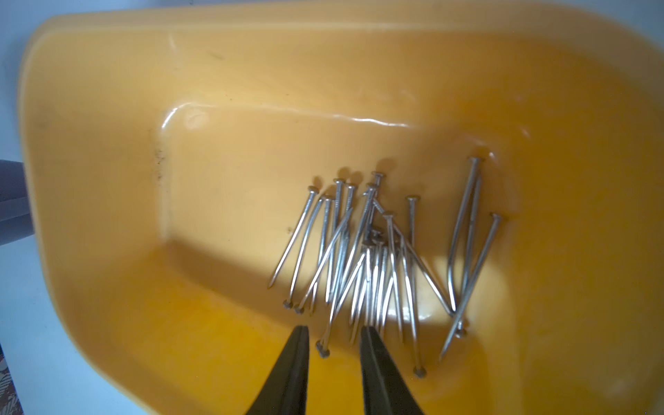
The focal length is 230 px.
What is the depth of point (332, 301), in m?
0.138
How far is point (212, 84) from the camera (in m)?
0.128
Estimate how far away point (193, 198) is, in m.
0.165
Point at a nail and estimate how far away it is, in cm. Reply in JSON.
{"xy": [496, 217], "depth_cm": 10.0}
